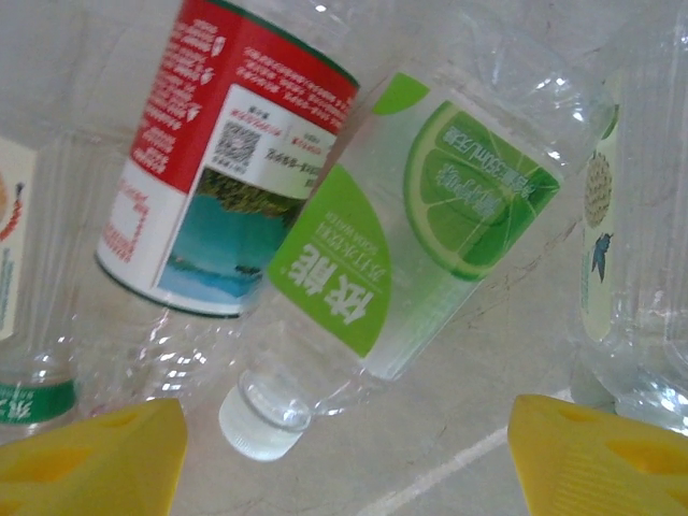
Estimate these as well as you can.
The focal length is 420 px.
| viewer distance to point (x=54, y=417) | 7.3 inches |
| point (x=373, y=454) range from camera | 7.3 inches |
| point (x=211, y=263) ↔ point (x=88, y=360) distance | 4.0 inches |
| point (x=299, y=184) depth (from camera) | 5.5 inches |
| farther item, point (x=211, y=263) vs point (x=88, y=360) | point (x=88, y=360) |
